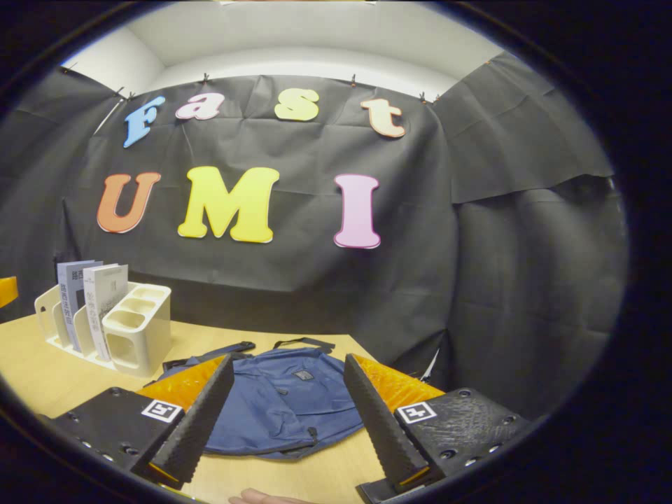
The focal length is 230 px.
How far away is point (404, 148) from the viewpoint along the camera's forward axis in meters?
0.843

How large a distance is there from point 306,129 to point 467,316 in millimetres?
1014

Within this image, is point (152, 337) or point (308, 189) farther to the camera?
point (308, 189)

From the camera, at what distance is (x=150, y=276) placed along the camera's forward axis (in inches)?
24.57

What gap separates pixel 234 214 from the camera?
0.727 metres

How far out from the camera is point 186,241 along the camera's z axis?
677 mm

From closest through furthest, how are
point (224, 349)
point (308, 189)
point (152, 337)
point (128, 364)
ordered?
point (128, 364), point (152, 337), point (224, 349), point (308, 189)

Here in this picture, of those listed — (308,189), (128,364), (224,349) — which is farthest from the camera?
(308,189)

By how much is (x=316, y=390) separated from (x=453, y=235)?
774 mm

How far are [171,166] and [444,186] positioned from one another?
3.607 ft

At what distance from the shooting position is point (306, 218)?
771mm

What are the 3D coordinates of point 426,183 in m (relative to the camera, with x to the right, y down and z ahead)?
(0.379, -0.315, 0.854)

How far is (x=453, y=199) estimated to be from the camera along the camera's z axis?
839mm

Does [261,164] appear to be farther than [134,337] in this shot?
Yes

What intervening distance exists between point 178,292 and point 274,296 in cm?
35.0

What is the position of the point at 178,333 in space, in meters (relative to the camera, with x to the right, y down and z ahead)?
(-0.491, 0.290, 0.560)

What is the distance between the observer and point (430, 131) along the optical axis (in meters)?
0.874

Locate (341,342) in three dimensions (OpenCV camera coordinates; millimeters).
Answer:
(32, 352, 747)

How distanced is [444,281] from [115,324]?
1.021 m

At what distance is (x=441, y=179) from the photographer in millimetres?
851

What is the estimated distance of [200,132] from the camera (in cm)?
71.9

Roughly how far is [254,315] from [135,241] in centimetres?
56.7
